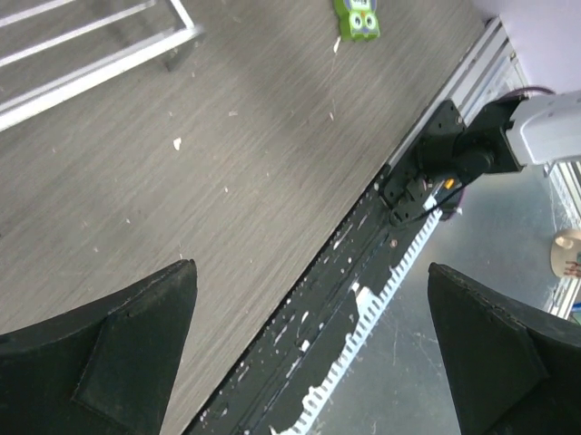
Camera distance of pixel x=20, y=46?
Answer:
It's 12.2 inches away.
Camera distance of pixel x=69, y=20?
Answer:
It's 12.9 inches away.
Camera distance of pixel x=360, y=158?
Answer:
It's 19.3 inches away.
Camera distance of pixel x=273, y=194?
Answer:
It's 16.8 inches away.
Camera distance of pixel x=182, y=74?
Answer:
It's 14.7 inches away.
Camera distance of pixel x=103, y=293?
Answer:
It's 13.5 inches away.
